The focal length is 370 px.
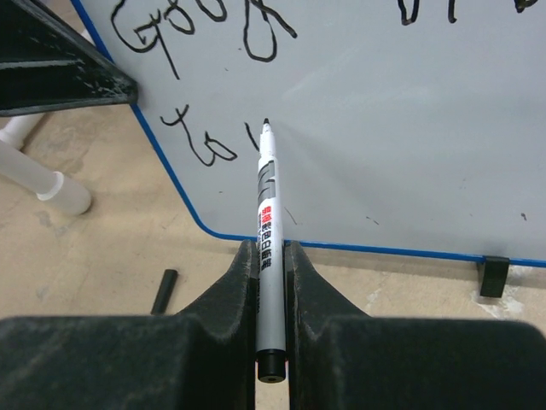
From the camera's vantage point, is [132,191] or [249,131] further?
[132,191]

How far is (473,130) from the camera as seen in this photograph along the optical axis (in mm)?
174

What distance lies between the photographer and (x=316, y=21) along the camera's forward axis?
0.164 metres

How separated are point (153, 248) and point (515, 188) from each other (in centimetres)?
29.8

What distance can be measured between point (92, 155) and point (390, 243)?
37.2 cm

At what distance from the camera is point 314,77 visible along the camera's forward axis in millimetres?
183

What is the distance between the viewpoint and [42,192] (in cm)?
36.9

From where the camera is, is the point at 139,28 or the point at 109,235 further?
the point at 109,235

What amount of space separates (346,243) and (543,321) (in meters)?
0.130

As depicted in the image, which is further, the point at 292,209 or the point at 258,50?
the point at 292,209

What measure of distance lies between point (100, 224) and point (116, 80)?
226 millimetres

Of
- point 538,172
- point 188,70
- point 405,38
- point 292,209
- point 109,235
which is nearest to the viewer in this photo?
point 405,38

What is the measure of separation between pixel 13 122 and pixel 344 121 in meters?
0.499

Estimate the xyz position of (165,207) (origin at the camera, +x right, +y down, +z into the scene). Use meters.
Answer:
(-0.108, 0.003, 0.374)

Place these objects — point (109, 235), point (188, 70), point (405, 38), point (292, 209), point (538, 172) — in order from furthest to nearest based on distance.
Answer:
point (109, 235) > point (292, 209) > point (188, 70) > point (538, 172) > point (405, 38)

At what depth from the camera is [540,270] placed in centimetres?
23.6

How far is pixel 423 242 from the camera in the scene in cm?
23.5

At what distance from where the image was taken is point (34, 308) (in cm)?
37.9

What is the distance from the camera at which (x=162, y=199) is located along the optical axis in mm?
380

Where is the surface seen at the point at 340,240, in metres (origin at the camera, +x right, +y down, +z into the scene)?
(0.048, 0.025, 0.260)

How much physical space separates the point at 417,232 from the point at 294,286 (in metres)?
0.155

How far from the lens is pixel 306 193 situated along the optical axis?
23.9 cm

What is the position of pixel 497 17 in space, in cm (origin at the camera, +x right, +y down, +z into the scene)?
(8.7, -7.2, 14.1)
